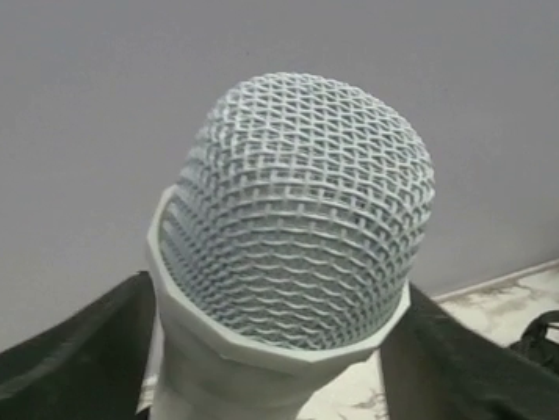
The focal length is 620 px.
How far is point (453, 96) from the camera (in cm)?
43.2
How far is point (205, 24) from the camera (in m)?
0.296
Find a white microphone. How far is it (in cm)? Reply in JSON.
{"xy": [285, 234], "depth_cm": 9.3}
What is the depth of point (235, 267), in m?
0.095
